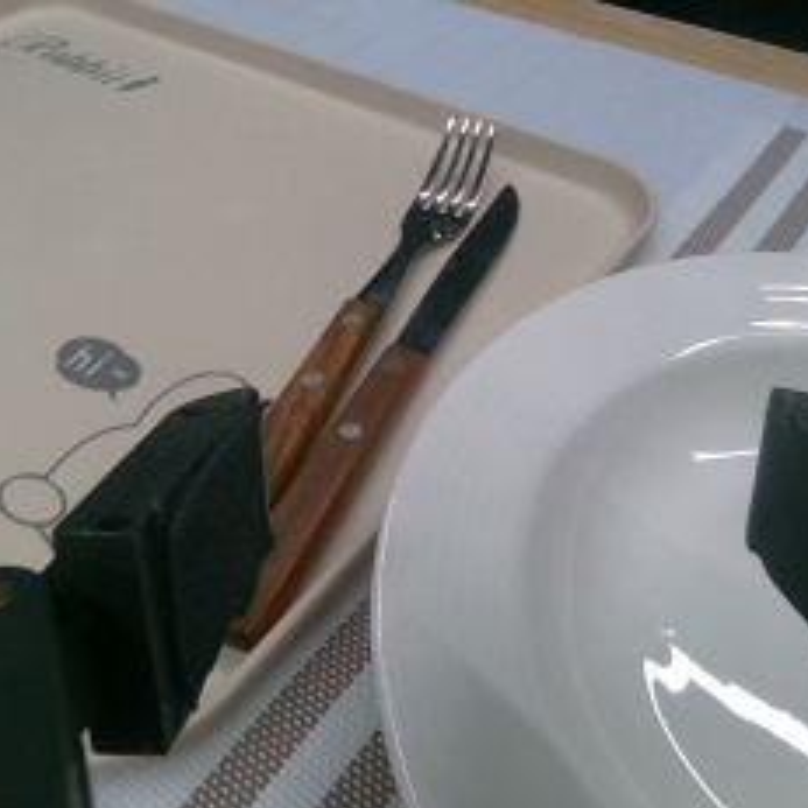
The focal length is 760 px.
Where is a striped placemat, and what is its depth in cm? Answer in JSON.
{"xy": [278, 774], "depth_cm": 15.6}
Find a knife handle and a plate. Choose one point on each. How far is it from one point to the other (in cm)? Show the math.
Knife handle: pixel (309, 508), depth ~ 18.5 cm
Plate: pixel (617, 697), depth ~ 15.6 cm
Difference in the image plane ~ 7.7 cm
Depth difference = 18.5 - 15.6 = 2.9 cm
Straight-line distance = sqrt(difference in the image plane**2 + depth difference**2) = sqrt(7.7**2 + 2.9**2) = 8.2 cm
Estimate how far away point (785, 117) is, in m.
0.341
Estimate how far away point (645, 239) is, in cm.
27.5
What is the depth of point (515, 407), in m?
0.179
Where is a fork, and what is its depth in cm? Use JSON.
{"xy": [449, 197], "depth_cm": 28.7}
